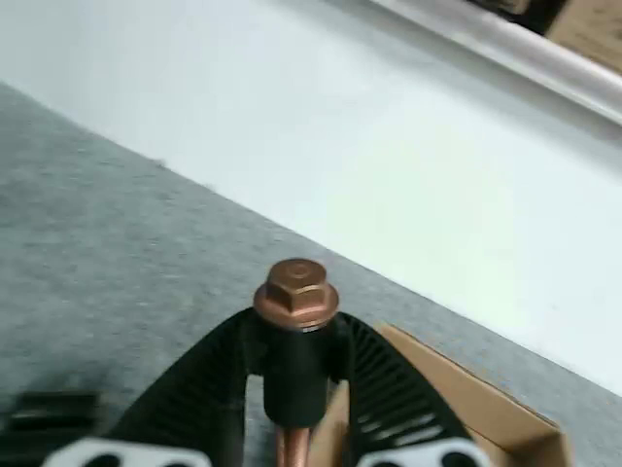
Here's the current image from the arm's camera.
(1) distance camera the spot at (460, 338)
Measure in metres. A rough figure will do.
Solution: roughly 0.44 metres
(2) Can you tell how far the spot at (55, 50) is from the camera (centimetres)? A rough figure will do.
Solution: roughly 46 centimetres
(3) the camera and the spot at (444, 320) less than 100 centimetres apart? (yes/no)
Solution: yes
